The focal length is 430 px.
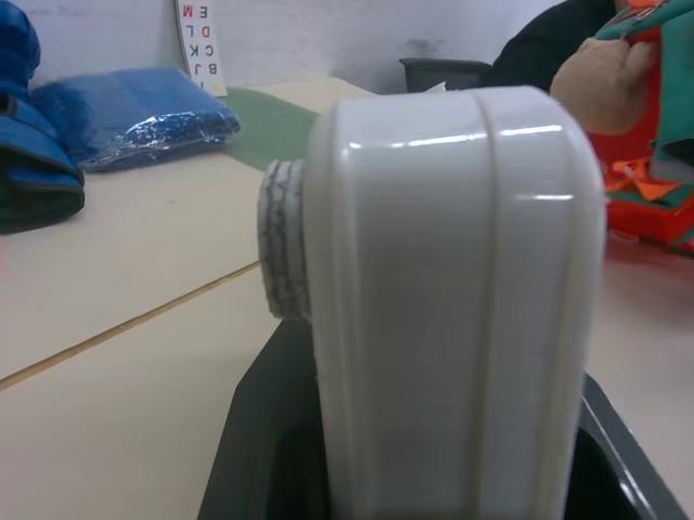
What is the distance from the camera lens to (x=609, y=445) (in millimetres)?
62

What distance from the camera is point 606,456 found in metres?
0.061

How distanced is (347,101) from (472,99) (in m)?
0.019

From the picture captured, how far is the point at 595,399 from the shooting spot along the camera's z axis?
6.7cm

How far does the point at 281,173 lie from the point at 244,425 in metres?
0.038

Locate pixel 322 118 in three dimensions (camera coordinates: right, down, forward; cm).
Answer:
(-0.4, -2.2, 6.5)

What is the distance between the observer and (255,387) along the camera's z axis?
65 mm

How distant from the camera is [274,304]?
0.064m

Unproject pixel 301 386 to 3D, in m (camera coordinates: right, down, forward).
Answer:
(-0.007, 0.019, 0.065)

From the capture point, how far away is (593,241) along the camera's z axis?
6.0cm

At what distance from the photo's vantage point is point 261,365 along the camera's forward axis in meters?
0.068

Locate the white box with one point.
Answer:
(454,304)

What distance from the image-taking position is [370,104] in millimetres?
66
